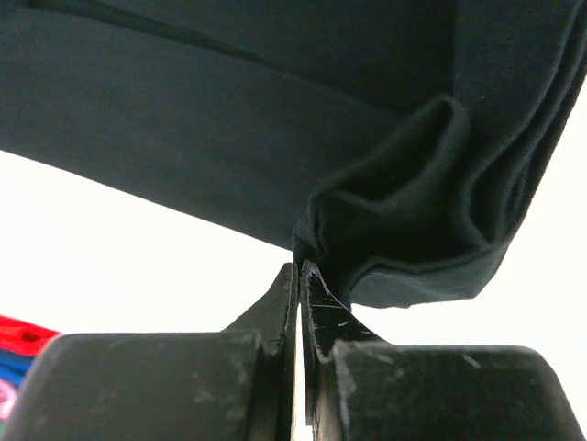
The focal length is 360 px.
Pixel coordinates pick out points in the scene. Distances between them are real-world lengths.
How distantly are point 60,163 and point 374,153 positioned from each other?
21.4cm

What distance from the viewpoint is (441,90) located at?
0.576 ft

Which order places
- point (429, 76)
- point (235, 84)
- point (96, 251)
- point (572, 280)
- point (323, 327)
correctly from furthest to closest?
point (96, 251), point (572, 280), point (235, 84), point (429, 76), point (323, 327)

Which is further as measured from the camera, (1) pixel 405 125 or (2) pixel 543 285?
(2) pixel 543 285

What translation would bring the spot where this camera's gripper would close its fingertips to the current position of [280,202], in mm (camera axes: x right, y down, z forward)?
(-12, -31, 72)

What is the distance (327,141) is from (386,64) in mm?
48

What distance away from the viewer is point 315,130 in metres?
0.197

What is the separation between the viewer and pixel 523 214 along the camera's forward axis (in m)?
0.196

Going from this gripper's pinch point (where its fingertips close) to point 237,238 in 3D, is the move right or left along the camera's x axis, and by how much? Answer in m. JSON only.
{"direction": "left", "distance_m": 0.043}

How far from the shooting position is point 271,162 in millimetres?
211

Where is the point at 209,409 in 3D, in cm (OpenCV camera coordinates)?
(-0.7, 1.6, 3.0)

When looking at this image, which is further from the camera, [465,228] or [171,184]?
[171,184]

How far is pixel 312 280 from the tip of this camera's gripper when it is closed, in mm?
36

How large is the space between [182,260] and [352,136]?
0.157 m

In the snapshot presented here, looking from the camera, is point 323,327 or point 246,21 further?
point 246,21

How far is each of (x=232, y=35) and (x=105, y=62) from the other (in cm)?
8.0

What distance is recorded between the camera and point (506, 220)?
0.197 m

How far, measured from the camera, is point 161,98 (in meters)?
0.209

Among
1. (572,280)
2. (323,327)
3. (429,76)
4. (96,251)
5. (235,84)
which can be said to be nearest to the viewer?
(323,327)

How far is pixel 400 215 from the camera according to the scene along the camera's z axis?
0.185 m

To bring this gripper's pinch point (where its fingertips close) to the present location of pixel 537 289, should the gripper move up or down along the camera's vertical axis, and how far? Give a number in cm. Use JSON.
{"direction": "down", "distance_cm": 2.5}

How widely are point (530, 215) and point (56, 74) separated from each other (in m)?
0.295

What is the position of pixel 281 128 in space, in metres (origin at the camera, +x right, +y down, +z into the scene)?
(-0.010, -0.052, 0.201)

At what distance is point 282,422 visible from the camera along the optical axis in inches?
2.73

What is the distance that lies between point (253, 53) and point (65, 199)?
18.2cm

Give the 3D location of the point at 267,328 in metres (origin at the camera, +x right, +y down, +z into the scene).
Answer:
(-0.007, 0.023, 0.078)

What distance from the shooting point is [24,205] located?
0.901 feet
